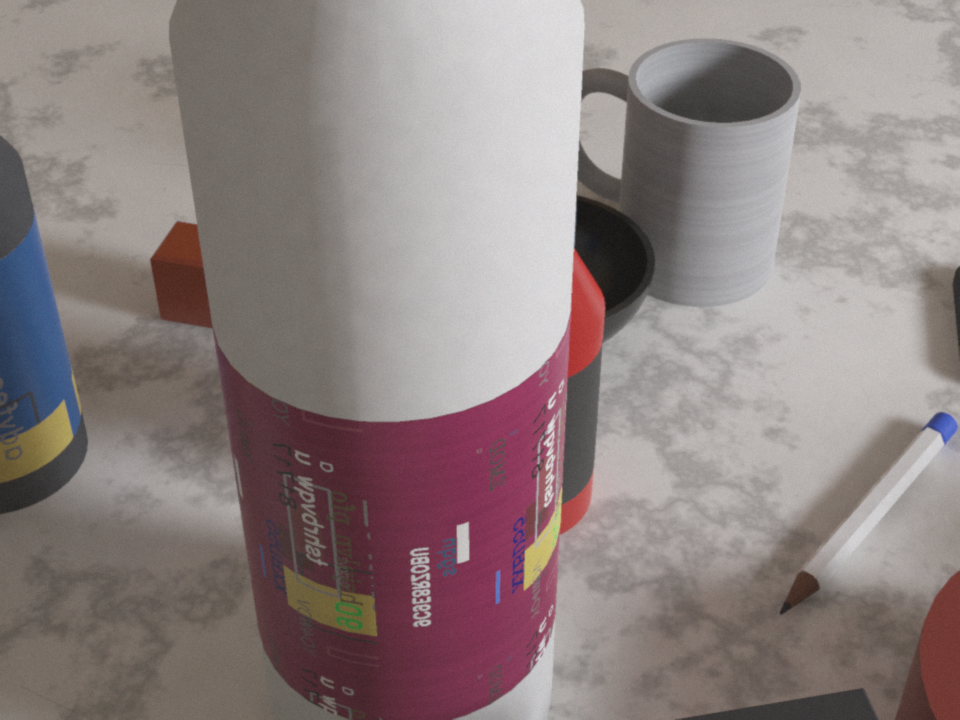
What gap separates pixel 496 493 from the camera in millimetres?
368

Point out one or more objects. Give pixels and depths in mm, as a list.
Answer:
- mug [700, 167]: 573 mm

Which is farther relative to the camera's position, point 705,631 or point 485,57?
point 705,631

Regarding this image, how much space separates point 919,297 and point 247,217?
0.383 m

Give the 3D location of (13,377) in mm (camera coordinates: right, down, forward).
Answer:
(-153, 6, 498)

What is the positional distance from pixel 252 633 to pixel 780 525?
0.604 feet

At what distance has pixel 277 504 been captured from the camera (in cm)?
37.3

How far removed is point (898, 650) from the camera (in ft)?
1.593

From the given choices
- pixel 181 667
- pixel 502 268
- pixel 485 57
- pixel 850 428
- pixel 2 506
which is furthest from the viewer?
pixel 850 428

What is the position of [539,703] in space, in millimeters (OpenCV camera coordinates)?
(18, 102, 449)

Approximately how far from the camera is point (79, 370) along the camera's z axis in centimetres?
58.8

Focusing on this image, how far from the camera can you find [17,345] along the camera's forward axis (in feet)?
1.619

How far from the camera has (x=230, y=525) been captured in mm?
527

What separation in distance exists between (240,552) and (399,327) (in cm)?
21.7

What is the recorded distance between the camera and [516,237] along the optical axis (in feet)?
1.053

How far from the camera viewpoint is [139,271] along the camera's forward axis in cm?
63.5

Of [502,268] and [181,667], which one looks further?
[181,667]

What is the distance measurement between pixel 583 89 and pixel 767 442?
165 mm
